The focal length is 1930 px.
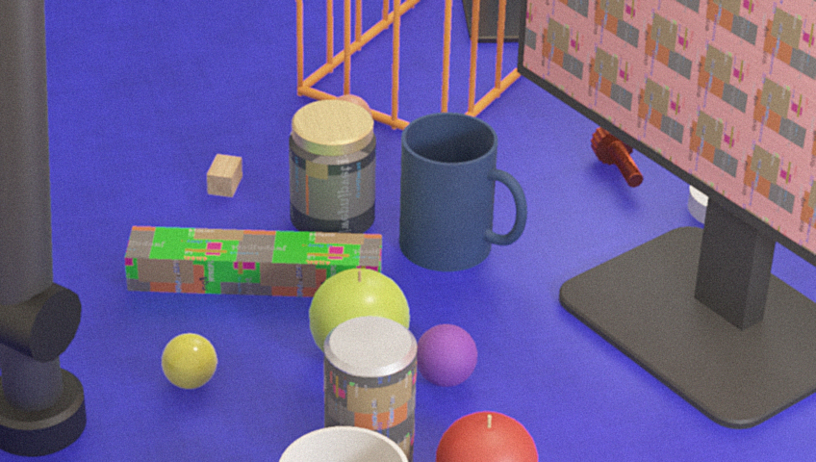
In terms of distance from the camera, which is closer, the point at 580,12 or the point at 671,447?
the point at 671,447

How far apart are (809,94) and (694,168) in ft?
0.510

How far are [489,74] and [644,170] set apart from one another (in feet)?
0.701

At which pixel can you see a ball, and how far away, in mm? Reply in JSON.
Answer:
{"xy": [189, 361], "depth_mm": 1479}

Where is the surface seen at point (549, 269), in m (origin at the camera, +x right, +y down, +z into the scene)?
(0.121, 0.032, 1.643)

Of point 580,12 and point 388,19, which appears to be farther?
point 388,19

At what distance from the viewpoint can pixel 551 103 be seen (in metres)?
1.857

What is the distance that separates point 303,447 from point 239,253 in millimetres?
289

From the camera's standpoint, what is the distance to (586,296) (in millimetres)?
1596

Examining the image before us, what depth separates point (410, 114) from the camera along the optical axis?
6.025 feet

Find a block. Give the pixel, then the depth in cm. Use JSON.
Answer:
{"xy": [224, 175], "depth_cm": 170.8}

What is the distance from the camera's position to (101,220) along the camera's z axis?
1.685 metres

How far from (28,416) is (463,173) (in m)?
0.405

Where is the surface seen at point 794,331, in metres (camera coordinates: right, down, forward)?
(0.314, 0.082, 1.565)

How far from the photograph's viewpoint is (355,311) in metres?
1.486

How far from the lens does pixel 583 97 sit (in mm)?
1607

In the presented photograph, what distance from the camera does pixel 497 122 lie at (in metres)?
1.827

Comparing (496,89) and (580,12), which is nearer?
(580,12)

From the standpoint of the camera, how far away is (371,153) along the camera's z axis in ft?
5.351
